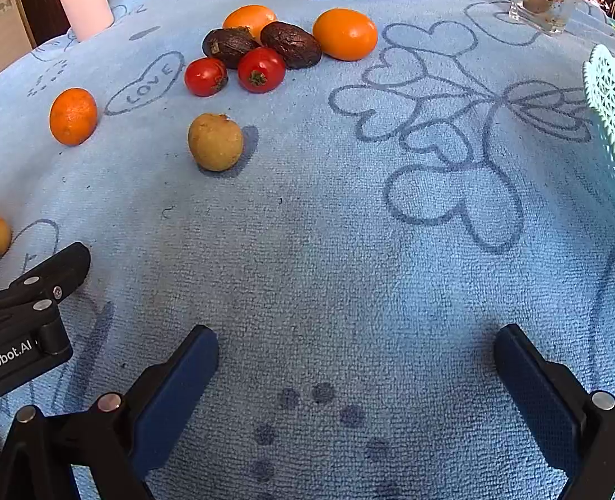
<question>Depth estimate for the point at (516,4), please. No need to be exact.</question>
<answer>Depth: 23cm.</answer>
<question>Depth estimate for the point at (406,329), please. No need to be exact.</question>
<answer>Depth: 11cm.</answer>
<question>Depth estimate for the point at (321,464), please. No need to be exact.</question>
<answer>Depth: 9cm.</answer>
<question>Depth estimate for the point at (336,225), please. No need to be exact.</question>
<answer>Depth: 13cm.</answer>
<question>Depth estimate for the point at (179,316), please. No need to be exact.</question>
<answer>Depth: 12cm.</answer>
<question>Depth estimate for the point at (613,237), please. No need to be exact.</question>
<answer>Depth: 11cm.</answer>
